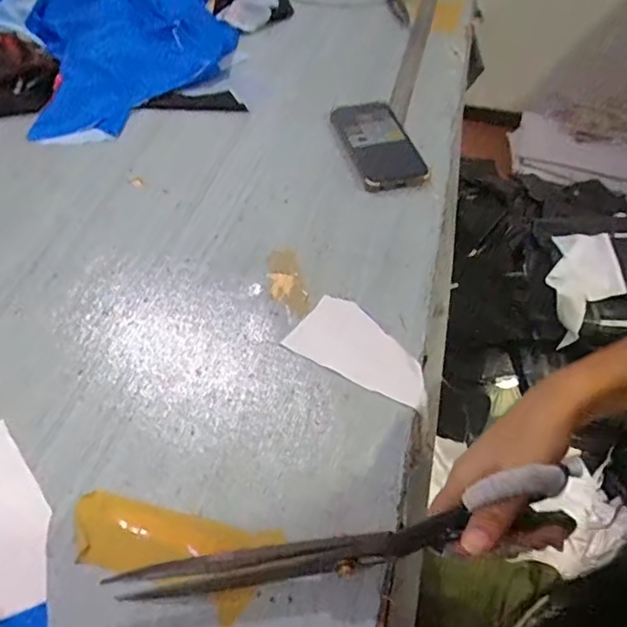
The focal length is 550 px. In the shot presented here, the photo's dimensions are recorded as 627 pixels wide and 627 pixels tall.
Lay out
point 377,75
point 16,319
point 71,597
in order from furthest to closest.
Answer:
point 377,75
point 16,319
point 71,597

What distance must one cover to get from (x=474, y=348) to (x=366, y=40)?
0.590 meters

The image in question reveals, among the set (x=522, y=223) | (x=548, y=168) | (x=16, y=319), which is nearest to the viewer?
(x=16, y=319)

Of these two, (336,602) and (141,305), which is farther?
(141,305)

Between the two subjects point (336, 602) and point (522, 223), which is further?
point (522, 223)

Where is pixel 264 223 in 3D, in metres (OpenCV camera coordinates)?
(-0.053, -0.098, 0.594)

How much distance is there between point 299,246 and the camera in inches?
22.69

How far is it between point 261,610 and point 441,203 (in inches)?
18.50

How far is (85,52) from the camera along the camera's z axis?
76.5 centimetres

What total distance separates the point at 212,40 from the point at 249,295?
539 millimetres

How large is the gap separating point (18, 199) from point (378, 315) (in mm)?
409

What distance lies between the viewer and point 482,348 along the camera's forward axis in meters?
1.007

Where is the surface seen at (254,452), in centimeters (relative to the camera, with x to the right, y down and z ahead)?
(-4.5, 10.8, 42.3)

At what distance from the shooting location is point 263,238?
57.8 centimetres

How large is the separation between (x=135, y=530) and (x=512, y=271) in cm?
82.9

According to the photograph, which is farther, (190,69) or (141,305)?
(190,69)

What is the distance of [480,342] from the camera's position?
3.284 feet

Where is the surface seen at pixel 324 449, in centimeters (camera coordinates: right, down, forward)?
(0.8, 10.6, 42.6)

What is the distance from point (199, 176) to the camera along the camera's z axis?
2.115 ft

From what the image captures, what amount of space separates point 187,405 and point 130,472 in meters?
0.067

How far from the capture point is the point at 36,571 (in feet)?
1.176

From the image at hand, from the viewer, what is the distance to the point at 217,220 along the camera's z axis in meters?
0.601

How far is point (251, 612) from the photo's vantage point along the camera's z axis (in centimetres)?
34.9
